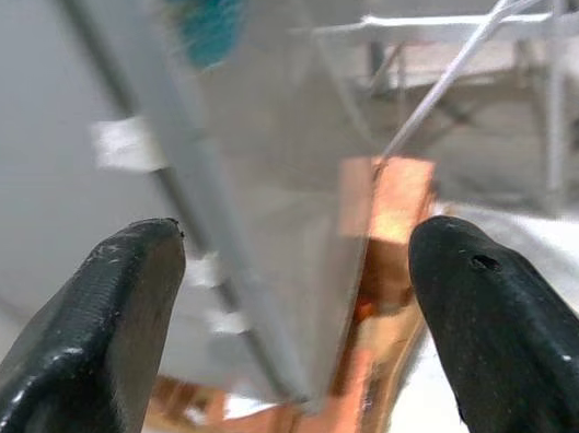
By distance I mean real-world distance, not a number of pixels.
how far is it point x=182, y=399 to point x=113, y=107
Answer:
I get 59.0cm.
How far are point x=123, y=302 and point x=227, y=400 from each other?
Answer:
Close to 59.0cm.
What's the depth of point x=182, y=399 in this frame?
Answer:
That's 70.8cm.
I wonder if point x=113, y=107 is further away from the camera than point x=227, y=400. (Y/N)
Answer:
N
